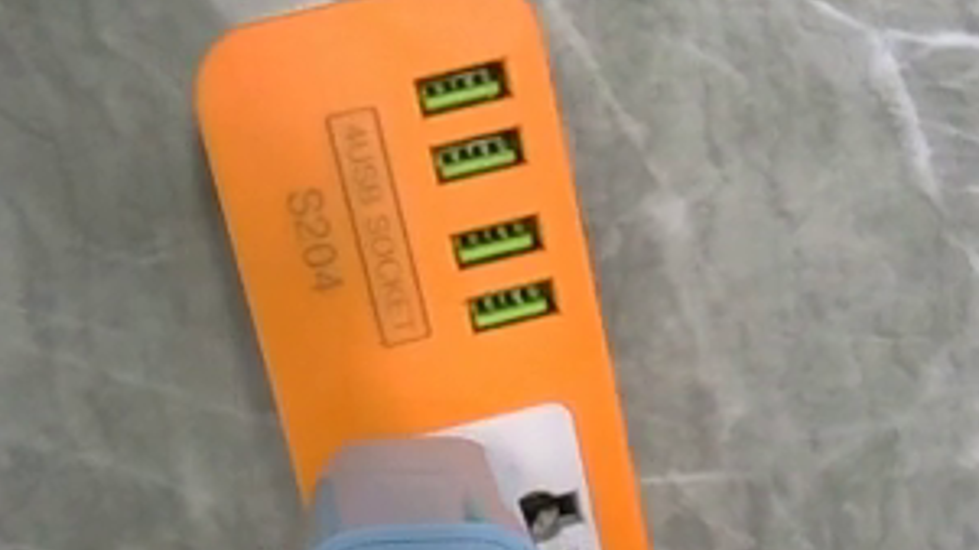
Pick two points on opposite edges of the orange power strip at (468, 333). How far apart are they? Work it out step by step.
Actual span ~ 4.7 cm
Opposite edges: (270, 378), (597, 305)
Apparent span = sqrt((597 - 270)**2 + (378 - 305)**2) = 335 px
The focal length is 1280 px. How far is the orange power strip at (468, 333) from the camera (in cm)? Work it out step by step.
Distance from the camera = focal length * actual span / apparent span = 1280 * 4.7 / 335 = 18.0 cm
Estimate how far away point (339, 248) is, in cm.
17.5
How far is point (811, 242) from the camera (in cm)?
21.9
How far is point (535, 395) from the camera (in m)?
0.183
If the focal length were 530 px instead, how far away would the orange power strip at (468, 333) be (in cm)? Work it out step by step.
Distance from the camera = focal length * actual span / apparent span = 530 * 4.7 / 335 = 7.4 cm
